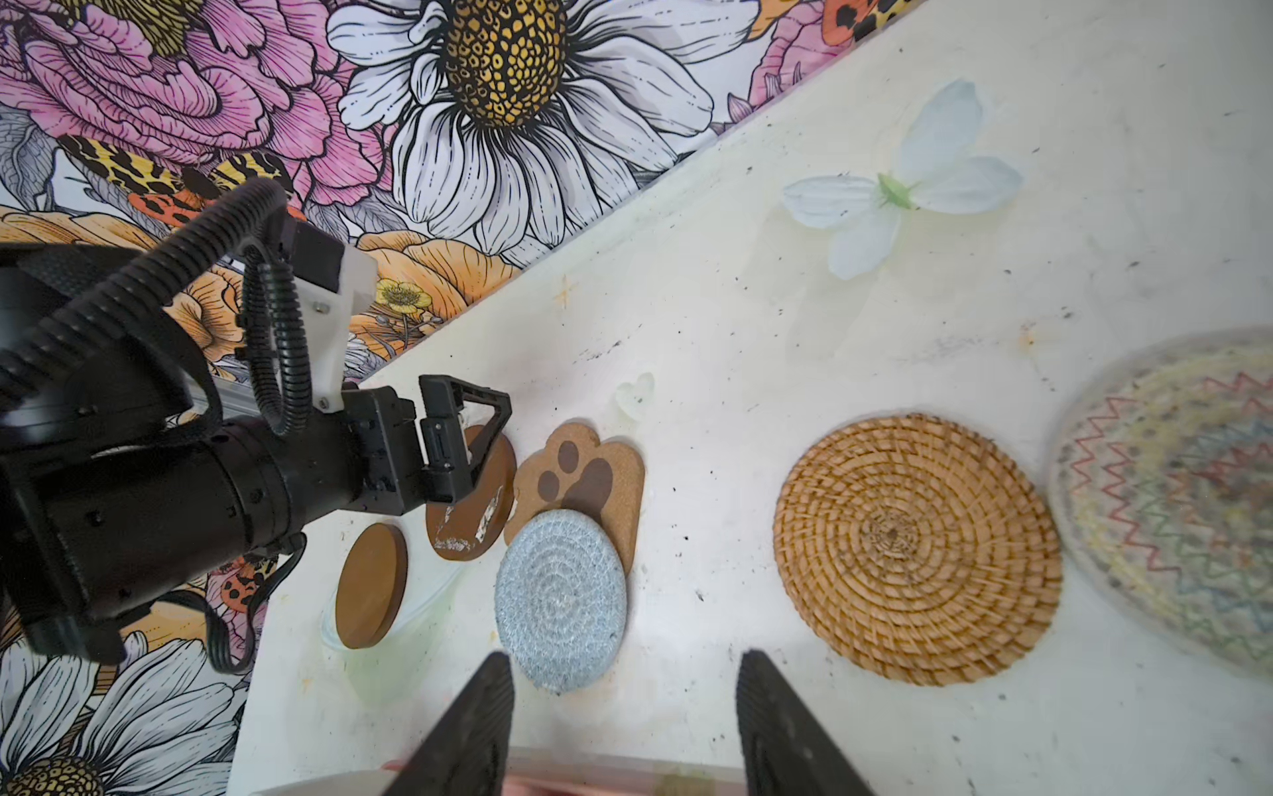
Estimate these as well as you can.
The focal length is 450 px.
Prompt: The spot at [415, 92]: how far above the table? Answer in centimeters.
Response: About 14.8 cm

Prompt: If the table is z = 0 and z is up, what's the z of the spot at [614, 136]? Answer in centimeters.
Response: About 3.5 cm

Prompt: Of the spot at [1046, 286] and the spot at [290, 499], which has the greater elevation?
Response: The spot at [290, 499]

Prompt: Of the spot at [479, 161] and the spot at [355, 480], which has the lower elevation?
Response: The spot at [479, 161]

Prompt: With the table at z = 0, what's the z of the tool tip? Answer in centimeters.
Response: About 15.4 cm

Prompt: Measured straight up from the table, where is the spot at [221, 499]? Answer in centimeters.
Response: About 18.7 cm

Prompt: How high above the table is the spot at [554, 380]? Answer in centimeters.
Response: About 0.0 cm

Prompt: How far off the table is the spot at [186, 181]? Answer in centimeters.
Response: About 22.4 cm

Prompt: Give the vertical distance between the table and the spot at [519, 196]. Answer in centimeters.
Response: About 4.4 cm

